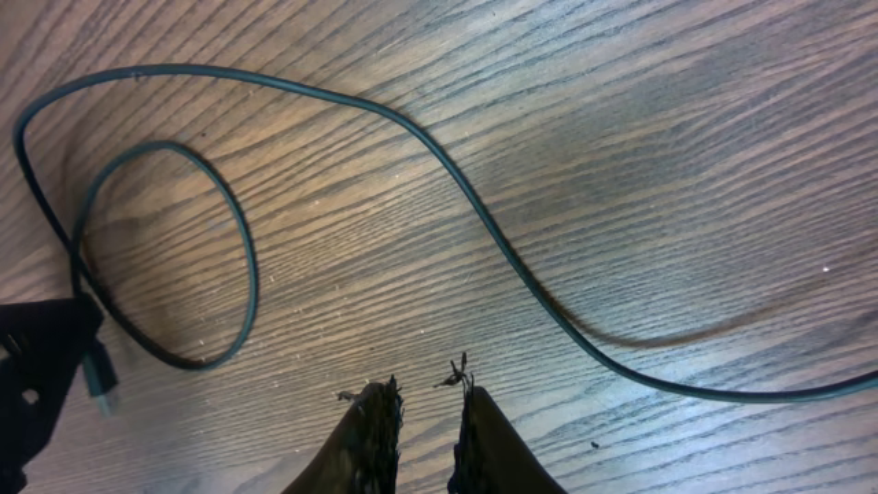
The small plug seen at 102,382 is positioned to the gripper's left.
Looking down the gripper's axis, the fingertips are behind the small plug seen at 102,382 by 0.129 m.
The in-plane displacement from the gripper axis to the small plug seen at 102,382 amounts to 0.196 m left and 0.110 m down.
